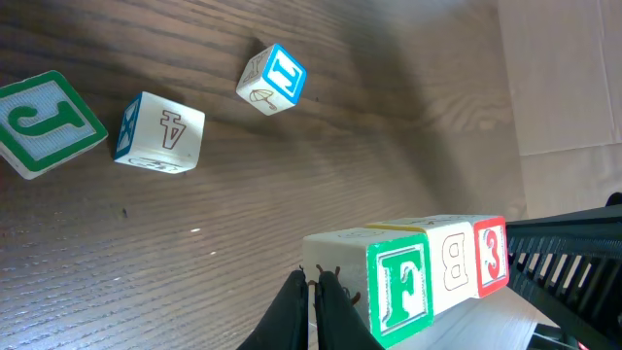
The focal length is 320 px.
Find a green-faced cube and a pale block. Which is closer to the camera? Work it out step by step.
Green-faced cube: pixel (52, 129), depth ≈ 11.6 cm
Pale block: pixel (160, 135), depth ≈ 14.2 cm
Depths: 11.6 < 14.2
Closer: green-faced cube
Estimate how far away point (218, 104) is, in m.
0.199
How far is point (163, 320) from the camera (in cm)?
16.4
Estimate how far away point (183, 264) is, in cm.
17.4
